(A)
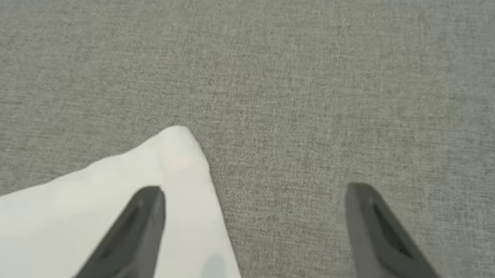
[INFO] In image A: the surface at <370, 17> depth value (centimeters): 21.5
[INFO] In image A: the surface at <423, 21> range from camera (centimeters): 21.3
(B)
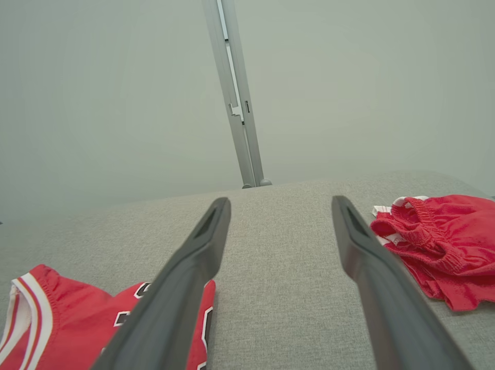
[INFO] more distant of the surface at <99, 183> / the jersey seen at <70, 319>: surface at <99, 183>
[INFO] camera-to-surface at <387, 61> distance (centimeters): 66.5
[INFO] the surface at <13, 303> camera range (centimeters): 27.4
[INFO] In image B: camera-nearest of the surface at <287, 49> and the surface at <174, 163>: surface at <287, 49>
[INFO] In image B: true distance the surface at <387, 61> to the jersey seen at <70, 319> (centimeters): 83.8
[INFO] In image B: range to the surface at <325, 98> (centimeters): 72.6
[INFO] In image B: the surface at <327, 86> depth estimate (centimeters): 71.2
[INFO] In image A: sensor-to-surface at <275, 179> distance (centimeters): 16.7
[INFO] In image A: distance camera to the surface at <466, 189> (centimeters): 16.2
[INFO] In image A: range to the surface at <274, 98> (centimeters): 18.7
